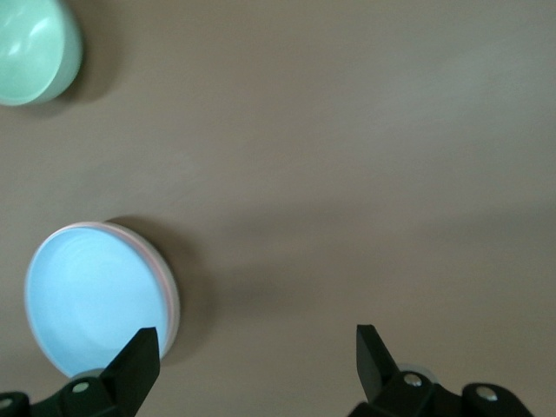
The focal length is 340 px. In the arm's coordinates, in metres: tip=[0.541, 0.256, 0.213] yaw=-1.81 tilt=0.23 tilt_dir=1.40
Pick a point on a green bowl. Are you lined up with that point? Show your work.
Green bowl: at (41, 47)
Where the gripper would land: (312, 238)
Gap right in the image ≈ -0.319 m
Gap up in the image ≈ 0.223 m
Image right, in the arm's axes = (cos(yaw), sin(yaw)) = (cos(-1.81), sin(-1.81)) = (-0.237, -0.972)
Image up, in the arm's axes = (-sin(yaw), cos(yaw)) = (0.972, -0.237)
Move = gap right × image right + gap up × image up = -0.319 × (-0.237, -0.972) + 0.223 × (0.972, -0.237) = (0.292, 0.257) m
Goal = tip + move = (0.541, 0.256) + (0.292, 0.257) = (0.833, 0.513) m
Length of the move = √(0.292² + 0.257²) = 0.389 m
Lined up (within 0.02 m)? 0.389 ≥ 0.02, so no
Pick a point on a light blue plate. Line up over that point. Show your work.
Light blue plate: at (99, 286)
Where the gripper would land: (312, 238)
Gap right in the image ≈ -0.249 m
Gap up in the image ≈ -0.059 m
Image right, in the arm's axes = (cos(yaw), sin(yaw)) = (cos(-1.81), sin(-1.81)) = (-0.237, -0.972)
Image up, in the arm's axes = (-sin(yaw), cos(yaw)) = (0.972, -0.237)
Move = gap right × image right + gap up × image up = -0.249 × (-0.237, -0.972) + (-0.059) × (0.972, -0.237) = (0.002, 0.256) m
Goal = tip + move = (0.541, 0.256) + (0.002, 0.256) = (0.543, 0.512) m
Length of the move = √(0.002² + 0.256²) = 0.256 m
Already lined up (within 0.02 m)? 0.256 ≥ 0.02, so no
